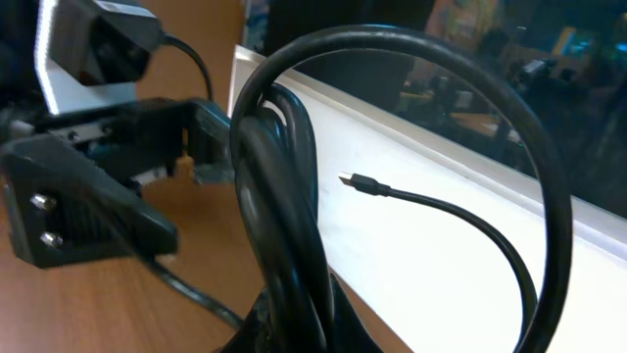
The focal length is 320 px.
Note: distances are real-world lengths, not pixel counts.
the spot at (23,176) / the spot at (46,338) distance	21.1 inches
the spot at (332,318) / the spot at (354,136) distance	24.6 inches
the spot at (63,127) / the spot at (424,303) distance	23.6 inches
the spot at (354,136) camera range	26.5 inches
the spot at (332,318) observed depth	2.6 inches
depth reading for the spot at (424,303)	23.1 inches
the spot at (23,176) camera distance	5.4 inches
